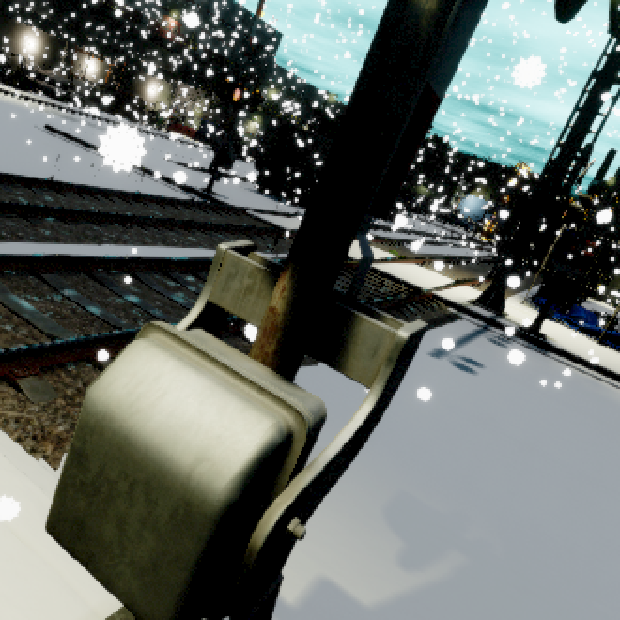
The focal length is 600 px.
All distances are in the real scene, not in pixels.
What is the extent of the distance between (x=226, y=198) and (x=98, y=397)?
2058 cm

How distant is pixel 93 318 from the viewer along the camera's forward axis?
671 centimetres

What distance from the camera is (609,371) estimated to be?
16359mm

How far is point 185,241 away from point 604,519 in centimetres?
898

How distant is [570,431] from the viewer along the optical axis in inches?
416

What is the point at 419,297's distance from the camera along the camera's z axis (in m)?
16.4

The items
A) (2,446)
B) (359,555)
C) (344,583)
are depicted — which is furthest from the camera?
(359,555)

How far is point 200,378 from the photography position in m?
1.68

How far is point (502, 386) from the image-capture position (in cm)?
1169

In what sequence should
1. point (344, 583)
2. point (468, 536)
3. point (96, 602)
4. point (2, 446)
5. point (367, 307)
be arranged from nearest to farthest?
1. point (367, 307)
2. point (96, 602)
3. point (2, 446)
4. point (344, 583)
5. point (468, 536)

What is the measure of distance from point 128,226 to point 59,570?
9.76 m

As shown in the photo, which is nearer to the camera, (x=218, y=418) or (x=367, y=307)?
(x=218, y=418)

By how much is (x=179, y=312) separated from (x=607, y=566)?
18.0ft

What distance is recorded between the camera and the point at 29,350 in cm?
478

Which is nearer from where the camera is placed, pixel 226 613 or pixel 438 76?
pixel 226 613

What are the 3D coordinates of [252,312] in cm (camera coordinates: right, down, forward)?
(-22, 1, 214)

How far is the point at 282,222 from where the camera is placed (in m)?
20.8

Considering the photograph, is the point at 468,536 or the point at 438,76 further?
the point at 468,536

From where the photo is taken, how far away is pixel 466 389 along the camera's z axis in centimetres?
1049

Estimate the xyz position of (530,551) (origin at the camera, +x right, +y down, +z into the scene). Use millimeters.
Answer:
(1952, 2226, 5996)

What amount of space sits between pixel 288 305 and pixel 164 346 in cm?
43

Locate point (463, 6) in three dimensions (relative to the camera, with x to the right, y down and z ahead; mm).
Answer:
(466, -971, 2065)

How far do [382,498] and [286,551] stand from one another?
4.06 metres
